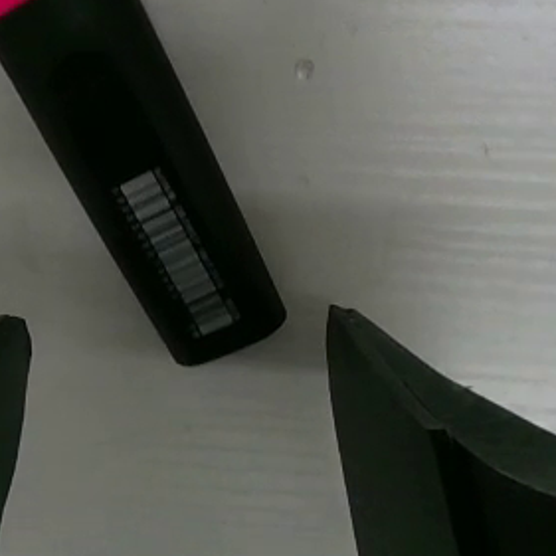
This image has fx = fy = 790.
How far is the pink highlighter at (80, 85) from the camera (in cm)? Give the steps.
Actual size ≈ 2.6 cm
Opposite edges: (30, 112), (160, 45)
Apparent size = sqrt((160 - 30)^2 + (112 - 45)^2) = 146 px
Depth = focal length * actual size / apparent size = 790 * 2.6 / 146 = 14.1 cm
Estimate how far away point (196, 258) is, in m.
0.143
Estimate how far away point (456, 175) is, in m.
0.146
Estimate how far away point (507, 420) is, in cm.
9.0
